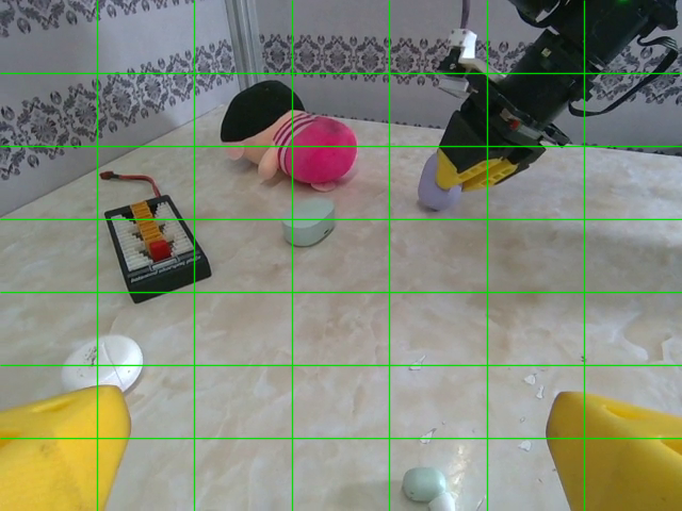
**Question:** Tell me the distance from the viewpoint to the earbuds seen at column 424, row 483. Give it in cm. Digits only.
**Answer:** 20.8

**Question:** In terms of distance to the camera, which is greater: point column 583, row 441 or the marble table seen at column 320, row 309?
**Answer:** marble table seen at column 320, row 309

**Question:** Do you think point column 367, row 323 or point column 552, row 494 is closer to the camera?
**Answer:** point column 552, row 494

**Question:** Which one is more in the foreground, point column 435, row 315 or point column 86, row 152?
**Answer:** point column 435, row 315

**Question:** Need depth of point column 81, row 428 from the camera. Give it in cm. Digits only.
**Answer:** 7.8

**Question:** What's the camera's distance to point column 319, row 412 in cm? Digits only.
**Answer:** 25.7

